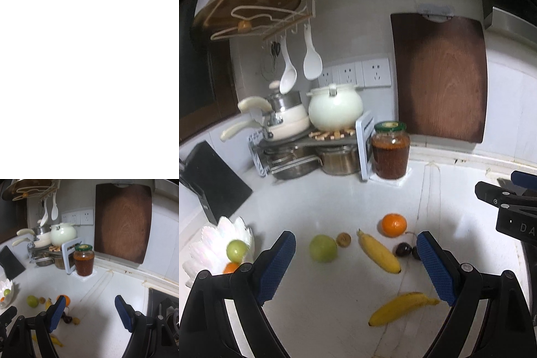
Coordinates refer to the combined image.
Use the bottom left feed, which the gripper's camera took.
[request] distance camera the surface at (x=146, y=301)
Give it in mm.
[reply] The depth is 278 mm.
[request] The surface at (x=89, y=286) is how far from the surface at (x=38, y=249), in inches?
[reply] Close to 15.3 in.
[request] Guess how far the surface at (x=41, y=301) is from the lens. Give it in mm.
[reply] That's 271 mm.
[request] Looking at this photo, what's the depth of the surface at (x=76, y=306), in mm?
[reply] It's 279 mm away.
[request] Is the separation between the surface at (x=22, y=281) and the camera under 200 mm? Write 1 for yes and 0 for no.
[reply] 0
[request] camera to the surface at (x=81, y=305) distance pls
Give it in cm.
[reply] Roughly 28.5 cm.
